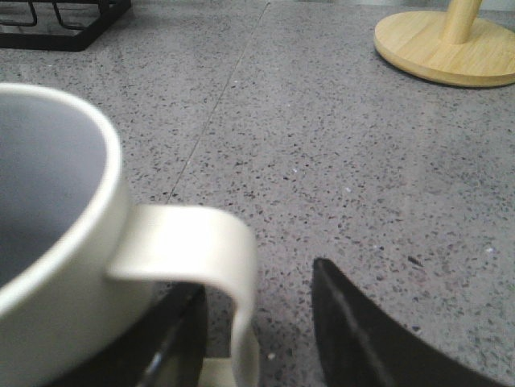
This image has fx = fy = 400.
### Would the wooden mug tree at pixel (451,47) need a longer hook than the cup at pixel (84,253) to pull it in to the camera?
yes

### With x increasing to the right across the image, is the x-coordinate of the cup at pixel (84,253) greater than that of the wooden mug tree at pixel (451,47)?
no

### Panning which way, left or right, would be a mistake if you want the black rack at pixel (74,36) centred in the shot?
right

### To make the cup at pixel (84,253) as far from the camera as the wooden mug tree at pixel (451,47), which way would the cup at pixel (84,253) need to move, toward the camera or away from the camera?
away from the camera

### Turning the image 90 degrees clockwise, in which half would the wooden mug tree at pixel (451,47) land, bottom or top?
bottom

